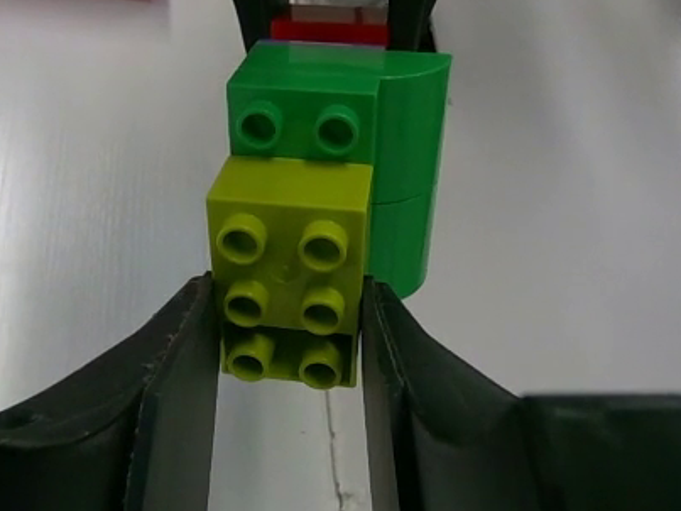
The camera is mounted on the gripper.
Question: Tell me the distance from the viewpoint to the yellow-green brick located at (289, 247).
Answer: 13.3 cm

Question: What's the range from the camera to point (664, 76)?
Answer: 69.5 cm

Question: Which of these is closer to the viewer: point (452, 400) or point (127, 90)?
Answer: point (452, 400)

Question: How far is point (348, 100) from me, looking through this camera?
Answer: 13.4 cm

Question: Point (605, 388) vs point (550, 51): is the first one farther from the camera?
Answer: no

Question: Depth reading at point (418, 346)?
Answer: 10.4 cm

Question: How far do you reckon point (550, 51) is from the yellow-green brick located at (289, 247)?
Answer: 56.1 cm

